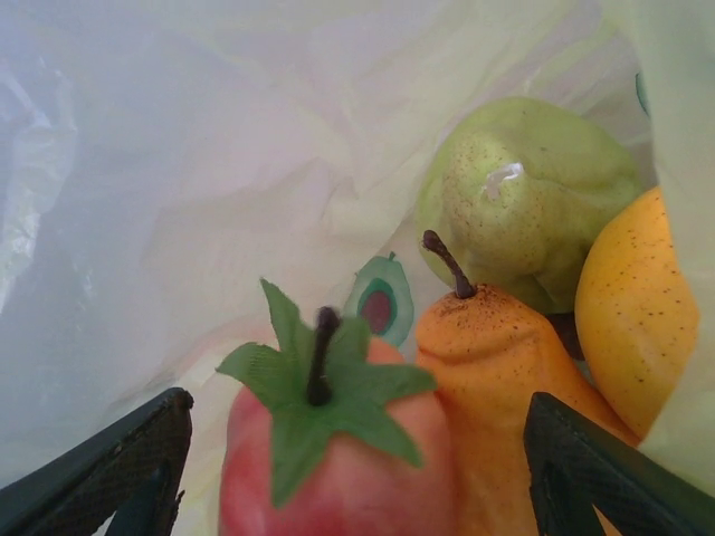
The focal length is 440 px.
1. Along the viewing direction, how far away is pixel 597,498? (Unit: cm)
6.9 centimetres.
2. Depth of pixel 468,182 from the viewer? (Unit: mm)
104 millimetres.
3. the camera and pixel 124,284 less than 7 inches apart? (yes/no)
No.
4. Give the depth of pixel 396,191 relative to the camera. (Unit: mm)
229 millimetres.
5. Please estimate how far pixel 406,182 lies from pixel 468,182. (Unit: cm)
12.5 centimetres.
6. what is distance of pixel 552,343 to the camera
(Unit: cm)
10.9 centimetres.
